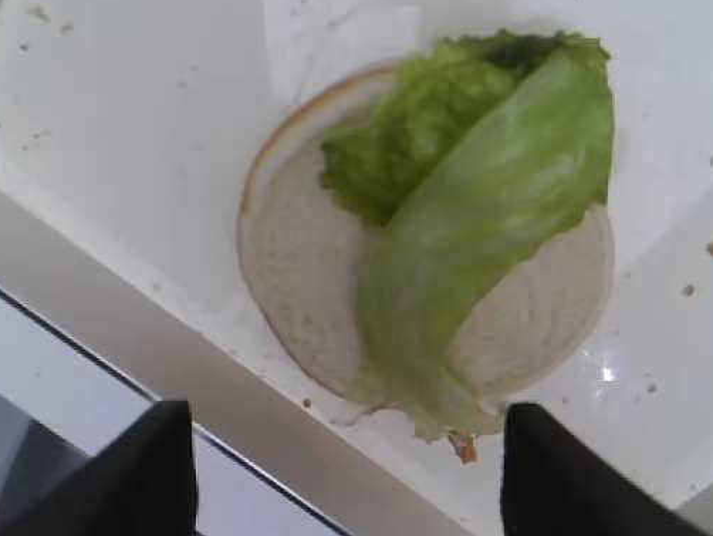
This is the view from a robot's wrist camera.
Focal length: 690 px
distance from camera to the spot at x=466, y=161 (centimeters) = 14.5
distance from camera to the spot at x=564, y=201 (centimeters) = 14.6
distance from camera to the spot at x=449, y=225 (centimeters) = 15.1
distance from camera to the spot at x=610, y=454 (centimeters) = 20.8
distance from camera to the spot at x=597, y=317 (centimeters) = 17.5
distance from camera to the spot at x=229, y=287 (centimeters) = 20.1
